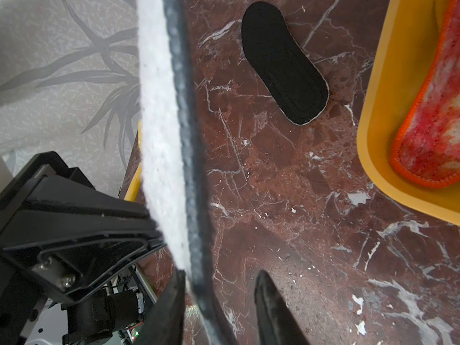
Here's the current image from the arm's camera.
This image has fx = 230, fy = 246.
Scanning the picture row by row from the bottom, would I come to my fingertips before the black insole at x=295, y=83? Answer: Yes.
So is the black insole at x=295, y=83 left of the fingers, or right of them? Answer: Right.
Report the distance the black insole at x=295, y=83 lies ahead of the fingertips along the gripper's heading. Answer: Estimated 26.4 cm.
